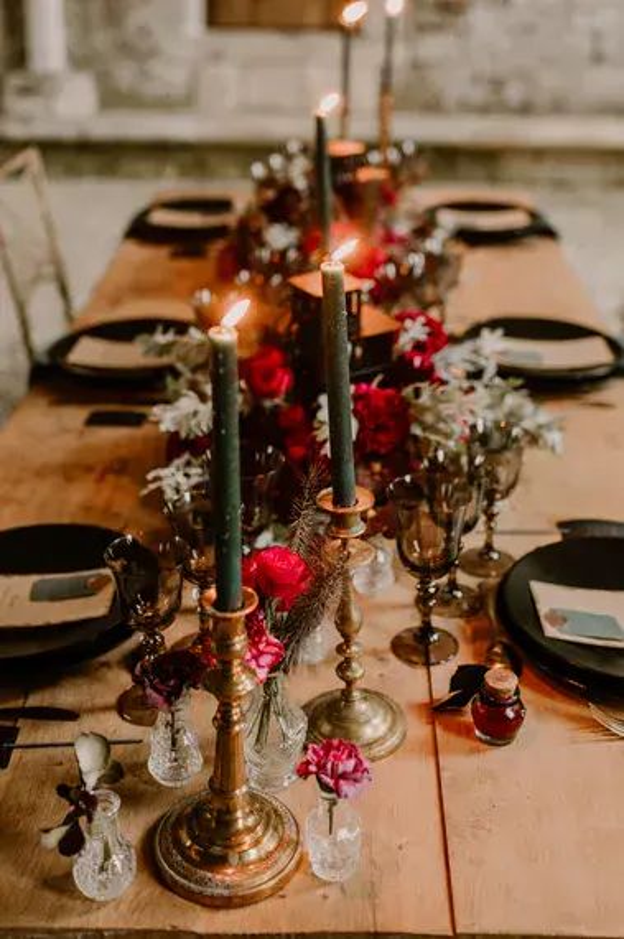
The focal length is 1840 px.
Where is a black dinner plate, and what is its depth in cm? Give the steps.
Pixel: (114, 335)
Opposite edges: (41, 363), (185, 331)
Apparent size = √((185 - 41)² + (363 - 331)²) = 148 px
Physical size ≈ 20.6 cm
Depth = focal length × physical size / apparent size = 1840 × 20.6 / 148 = 256.1 cm
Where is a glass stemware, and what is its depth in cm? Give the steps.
Pixel: (428, 552)
Opposite edges: (423, 664), (432, 465)
Apparent size = √((432 - 423)² + (664 - 465)²) = 199 px
Physical size ≈ 19.3 cm
Depth = focal length × physical size / apparent size = 1840 × 19.3 / 199 = 178.5 cm
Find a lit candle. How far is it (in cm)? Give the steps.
Pixel: (228, 455)
Opposite edges: (228, 610), (234, 303)
Apparent size = √((234 - 228)² + (610 - 303)²) = 307 px
Physical size ≈ 22.7 cm
Depth = focal length × physical size / apparent size = 1840 × 22.7 / 307 = 136.1 cm
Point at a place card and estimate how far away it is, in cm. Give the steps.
Pixel: (555, 353)
Opposite edges: (496, 356), (611, 353)
Apparent size = √((611 - 496)² + (356 - 353)²) = 115 px
Physical size ≈ 16.0 cm
Depth = focal length × physical size / apparent size = 1840 × 16.0 / 115 = 256.0 cm
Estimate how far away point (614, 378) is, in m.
2.52
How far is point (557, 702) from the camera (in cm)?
171.9
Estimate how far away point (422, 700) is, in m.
1.73
